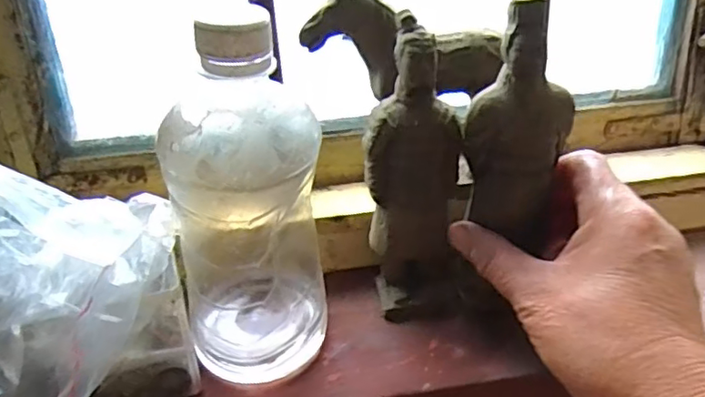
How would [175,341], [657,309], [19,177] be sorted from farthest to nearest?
[175,341]
[657,309]
[19,177]

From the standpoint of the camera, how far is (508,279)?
0.28 meters

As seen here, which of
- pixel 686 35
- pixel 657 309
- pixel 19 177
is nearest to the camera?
pixel 19 177

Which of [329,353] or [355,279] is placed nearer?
[329,353]

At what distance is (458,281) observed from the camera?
1.133 ft

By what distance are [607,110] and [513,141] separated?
0.15 metres

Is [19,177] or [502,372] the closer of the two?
[19,177]

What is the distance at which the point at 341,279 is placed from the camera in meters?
0.36

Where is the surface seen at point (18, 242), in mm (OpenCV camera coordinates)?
(-134, 18, 241)

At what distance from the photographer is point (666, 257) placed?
258 mm

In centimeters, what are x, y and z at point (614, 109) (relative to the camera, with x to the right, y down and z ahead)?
(17.2, -5.8, 40.1)

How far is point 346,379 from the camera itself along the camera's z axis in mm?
300

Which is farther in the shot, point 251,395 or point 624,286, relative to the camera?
point 251,395

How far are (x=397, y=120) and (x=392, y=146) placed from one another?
0.01 metres

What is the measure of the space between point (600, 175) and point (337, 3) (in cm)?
15.2

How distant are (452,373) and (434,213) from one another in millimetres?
80

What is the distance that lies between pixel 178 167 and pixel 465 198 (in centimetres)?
15.4

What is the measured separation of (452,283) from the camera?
34.5 cm

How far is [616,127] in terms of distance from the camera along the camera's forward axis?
16.02 inches

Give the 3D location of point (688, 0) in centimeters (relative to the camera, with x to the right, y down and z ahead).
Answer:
(20.8, -12.2, 37.9)

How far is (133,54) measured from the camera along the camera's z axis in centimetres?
41.7

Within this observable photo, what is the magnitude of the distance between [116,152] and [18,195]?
0.508 ft

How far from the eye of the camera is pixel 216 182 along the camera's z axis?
9.04 inches
